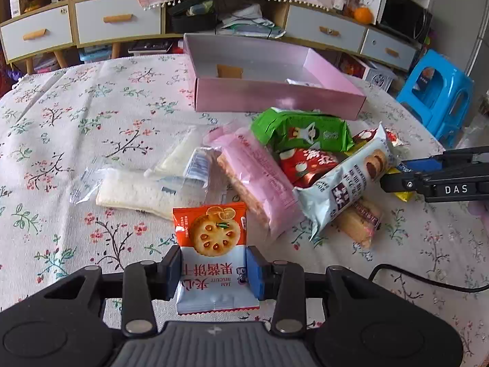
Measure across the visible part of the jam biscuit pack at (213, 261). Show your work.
True size: about 6.3 cm
Edges: (209, 205), (218, 310)
Size in the image = sqrt((218 - 209)^2 + (310 - 205)^2) = 105 px
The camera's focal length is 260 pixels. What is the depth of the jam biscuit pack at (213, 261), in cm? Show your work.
Depth = focal length * true size / size in the image = 260 * 6.3 / 105 = 15.6 cm
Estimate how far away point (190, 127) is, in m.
0.277
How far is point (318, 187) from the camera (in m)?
0.173
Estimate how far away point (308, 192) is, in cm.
17.5
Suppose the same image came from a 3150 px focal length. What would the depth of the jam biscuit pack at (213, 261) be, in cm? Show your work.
Depth = focal length * true size / size in the image = 3150 * 6.3 / 105 = 189.0 cm
